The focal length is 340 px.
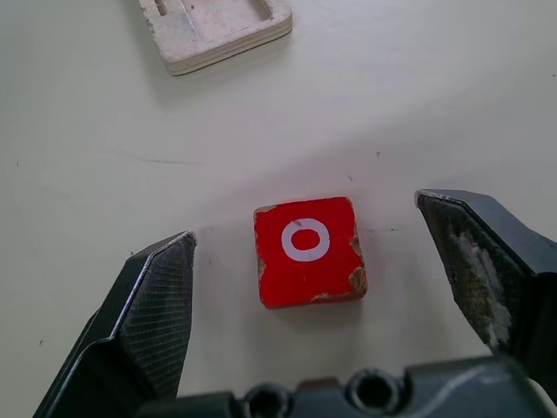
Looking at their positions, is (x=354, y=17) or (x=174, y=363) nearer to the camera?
(x=174, y=363)

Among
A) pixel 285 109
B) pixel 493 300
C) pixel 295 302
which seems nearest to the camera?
pixel 493 300

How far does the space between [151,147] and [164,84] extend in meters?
0.030

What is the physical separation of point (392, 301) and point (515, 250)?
50 millimetres

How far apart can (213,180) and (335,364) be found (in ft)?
0.243

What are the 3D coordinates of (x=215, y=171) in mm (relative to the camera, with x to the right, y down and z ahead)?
(-22, -14, 128)

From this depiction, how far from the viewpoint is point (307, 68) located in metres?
0.140

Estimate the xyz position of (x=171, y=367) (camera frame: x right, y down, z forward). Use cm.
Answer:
(-2.3, 3.5, 7.5)

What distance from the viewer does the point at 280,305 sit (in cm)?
9.7

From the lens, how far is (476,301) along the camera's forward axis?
7.4 cm

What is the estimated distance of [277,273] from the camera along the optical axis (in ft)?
0.327

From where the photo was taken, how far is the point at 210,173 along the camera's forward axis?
0.420ft

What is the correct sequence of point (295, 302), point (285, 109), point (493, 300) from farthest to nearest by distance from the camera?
point (285, 109) → point (295, 302) → point (493, 300)

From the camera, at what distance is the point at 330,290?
0.097m

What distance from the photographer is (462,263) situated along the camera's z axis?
0.078 metres

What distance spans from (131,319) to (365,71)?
12.3cm

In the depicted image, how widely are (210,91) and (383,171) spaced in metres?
0.075

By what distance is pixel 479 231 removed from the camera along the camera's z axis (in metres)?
0.070

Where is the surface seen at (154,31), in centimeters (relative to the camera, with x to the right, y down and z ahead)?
(-4.9, -7.2, 13.9)

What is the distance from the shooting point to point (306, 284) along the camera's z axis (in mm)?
98

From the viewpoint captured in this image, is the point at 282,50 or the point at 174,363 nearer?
the point at 174,363

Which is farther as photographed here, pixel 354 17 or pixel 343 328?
pixel 354 17
